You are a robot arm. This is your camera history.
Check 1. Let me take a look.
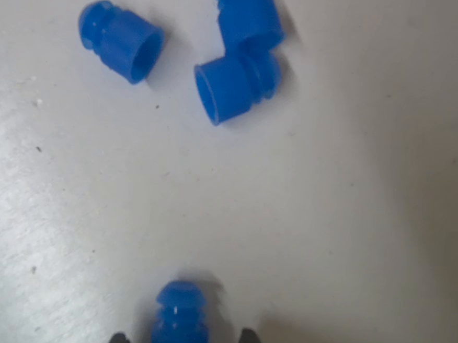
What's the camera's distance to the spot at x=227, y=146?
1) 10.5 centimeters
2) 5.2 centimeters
1) 10.5 centimeters
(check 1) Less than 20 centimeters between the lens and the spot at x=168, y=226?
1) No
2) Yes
2) Yes
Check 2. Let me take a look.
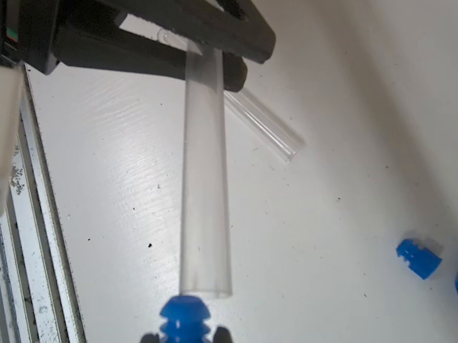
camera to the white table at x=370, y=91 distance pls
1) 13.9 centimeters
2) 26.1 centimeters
2) 26.1 centimeters
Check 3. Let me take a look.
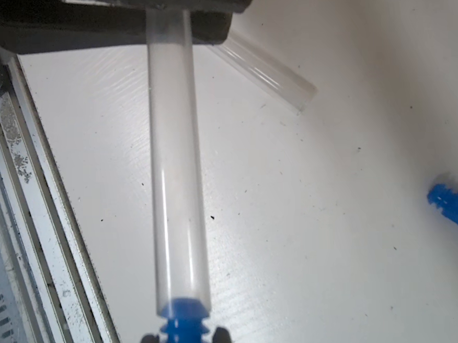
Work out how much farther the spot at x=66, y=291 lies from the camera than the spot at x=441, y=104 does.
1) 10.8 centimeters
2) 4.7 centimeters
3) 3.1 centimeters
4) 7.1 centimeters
4) 7.1 centimeters
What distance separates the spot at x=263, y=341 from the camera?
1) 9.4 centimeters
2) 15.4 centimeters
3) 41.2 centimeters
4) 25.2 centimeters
4) 25.2 centimeters
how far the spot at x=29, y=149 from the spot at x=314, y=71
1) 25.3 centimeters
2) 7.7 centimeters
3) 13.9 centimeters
1) 25.3 centimeters
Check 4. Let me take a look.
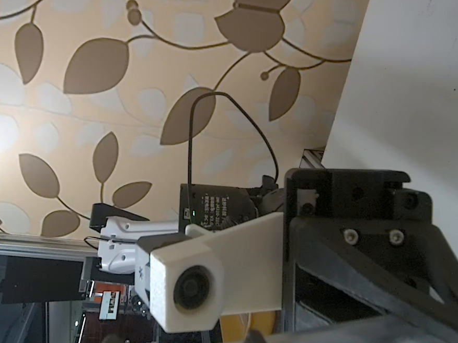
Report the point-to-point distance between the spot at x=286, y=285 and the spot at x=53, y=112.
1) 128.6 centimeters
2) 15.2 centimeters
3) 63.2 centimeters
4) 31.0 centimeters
3) 63.2 centimeters
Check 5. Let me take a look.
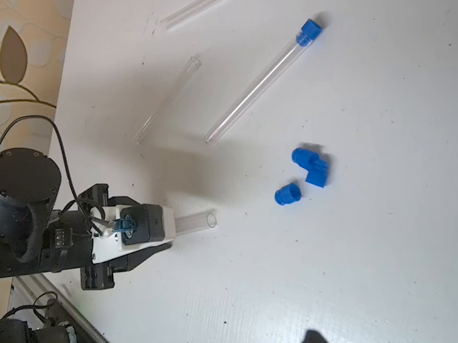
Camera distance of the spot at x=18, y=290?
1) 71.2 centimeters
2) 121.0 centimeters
1) 71.2 centimeters
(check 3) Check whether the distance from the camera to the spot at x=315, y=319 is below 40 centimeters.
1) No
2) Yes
2) Yes
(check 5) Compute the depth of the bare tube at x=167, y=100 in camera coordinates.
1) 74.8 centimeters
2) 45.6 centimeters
2) 45.6 centimeters
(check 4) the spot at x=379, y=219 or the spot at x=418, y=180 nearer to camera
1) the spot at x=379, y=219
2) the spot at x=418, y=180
1) the spot at x=379, y=219
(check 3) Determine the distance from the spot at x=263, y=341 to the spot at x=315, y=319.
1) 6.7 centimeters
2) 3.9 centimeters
2) 3.9 centimeters
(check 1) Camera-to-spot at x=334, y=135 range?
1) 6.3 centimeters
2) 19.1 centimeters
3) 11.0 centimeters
3) 11.0 centimeters
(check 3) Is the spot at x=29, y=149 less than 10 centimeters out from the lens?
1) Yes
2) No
2) No
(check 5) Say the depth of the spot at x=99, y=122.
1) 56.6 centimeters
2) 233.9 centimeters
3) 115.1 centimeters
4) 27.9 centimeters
1) 56.6 centimeters
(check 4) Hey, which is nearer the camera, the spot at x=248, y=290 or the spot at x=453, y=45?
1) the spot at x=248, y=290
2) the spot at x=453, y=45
1) the spot at x=248, y=290
